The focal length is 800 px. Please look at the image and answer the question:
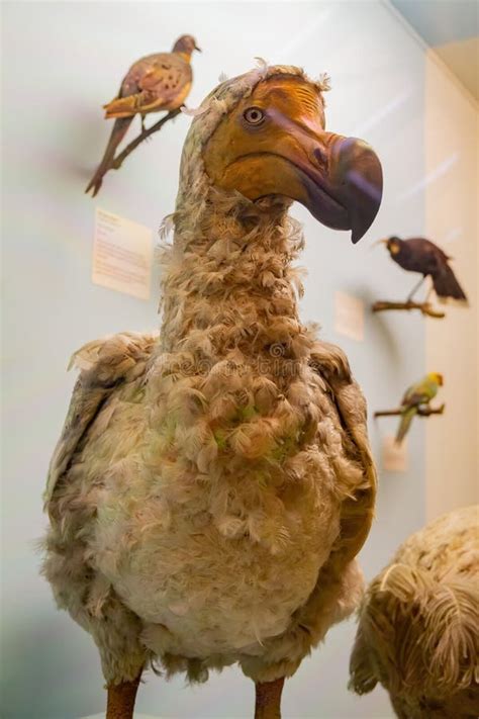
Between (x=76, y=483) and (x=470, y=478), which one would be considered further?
(x=470, y=478)

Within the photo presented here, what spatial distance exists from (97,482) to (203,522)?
0.18m

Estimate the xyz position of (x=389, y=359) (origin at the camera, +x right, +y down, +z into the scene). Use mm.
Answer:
(367, 0, 1962)

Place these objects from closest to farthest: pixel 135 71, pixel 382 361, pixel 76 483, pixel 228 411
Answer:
1. pixel 228 411
2. pixel 76 483
3. pixel 135 71
4. pixel 382 361

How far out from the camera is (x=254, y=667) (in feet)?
3.59

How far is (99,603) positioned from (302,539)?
0.28m

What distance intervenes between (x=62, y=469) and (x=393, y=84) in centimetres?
127

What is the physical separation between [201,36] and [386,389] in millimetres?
905

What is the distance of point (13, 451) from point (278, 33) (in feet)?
3.14

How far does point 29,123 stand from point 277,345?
2.54 ft

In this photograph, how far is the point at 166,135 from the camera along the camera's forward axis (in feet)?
5.12

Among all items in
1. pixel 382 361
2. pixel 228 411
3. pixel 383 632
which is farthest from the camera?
pixel 382 361

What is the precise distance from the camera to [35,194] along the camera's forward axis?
1.41 meters

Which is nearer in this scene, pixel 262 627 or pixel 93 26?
pixel 262 627

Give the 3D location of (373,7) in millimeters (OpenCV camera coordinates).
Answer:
(299, -786, 1794)

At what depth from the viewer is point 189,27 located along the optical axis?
1.63 meters

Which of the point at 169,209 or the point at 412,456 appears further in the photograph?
the point at 412,456

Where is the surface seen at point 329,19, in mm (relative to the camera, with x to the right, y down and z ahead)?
(192, -722, 1705)

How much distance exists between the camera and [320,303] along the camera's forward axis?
1769 mm

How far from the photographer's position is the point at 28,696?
1.31m

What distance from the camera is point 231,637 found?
975mm

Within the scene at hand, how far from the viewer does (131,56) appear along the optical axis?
61.9 inches

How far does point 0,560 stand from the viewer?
4.28 feet
